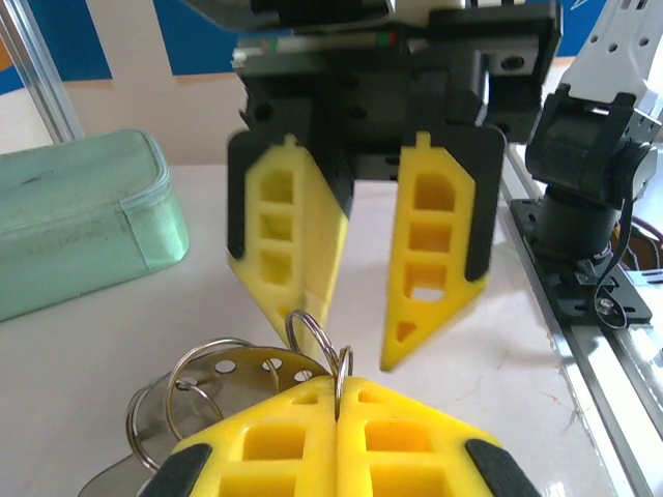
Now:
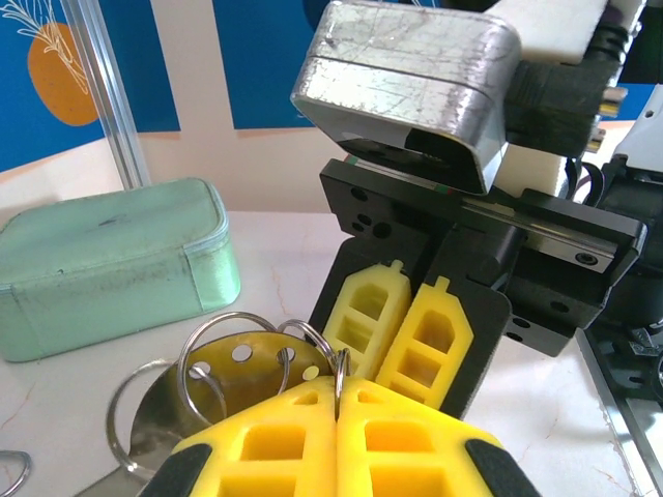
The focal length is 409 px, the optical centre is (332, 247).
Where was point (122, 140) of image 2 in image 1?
[45, 90]
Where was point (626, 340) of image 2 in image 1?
[572, 271]
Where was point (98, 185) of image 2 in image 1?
[22, 141]
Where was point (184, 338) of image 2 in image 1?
[131, 300]
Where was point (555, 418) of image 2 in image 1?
[506, 350]
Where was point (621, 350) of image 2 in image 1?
[567, 281]
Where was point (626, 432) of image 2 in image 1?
[569, 355]
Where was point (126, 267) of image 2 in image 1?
[56, 227]
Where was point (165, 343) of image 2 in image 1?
[109, 305]
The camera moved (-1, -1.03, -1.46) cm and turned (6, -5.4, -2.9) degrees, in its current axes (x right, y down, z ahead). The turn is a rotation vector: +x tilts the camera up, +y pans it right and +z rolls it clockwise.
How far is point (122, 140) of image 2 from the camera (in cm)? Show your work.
Same point in image 1: (45, 90)
Lens distortion: small
With the camera's turn undone = (45, 90) rotated by (-6, 5.4, 2.9) degrees = (114, 133)
Disparity in x = 114 - 122 = -8 px, too small to triangulate
Depth by eye ≈ 77.5 cm
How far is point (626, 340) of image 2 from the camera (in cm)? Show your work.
Same point in image 1: (572, 271)
Lens distortion: small
With the camera's turn undone = (572, 271) rotated by (-6, 5.4, 2.9) degrees = (628, 332)
Disparity in y = 332 - 340 = -8 px, too small to triangulate
Depth by eye ≈ 35.3 cm
